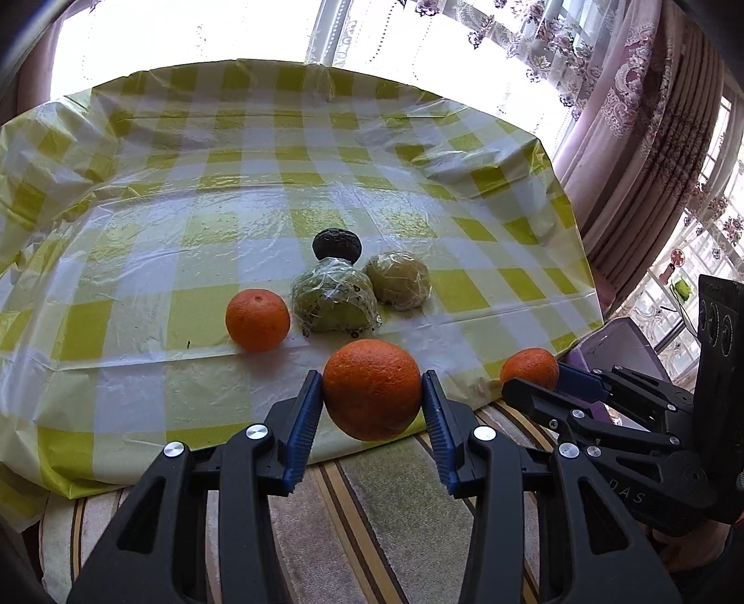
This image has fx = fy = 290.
Question: Fingers open to 0.02 meters. Is the big orange at x=370, y=378 too wide for them? Format: JSON
Answer: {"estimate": true}

Question: Tell me whether the green fruit at x=399, y=278 has to head closer to the camera or farther from the camera to reach the striped cloth at x=370, y=527. Format: JSON
Answer: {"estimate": "closer"}

Question: For the big orange at x=370, y=378 to reach the green fruit at x=399, y=278, which depth direction relative to the camera is needed: farther or closer? Format: JSON
Answer: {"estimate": "farther"}

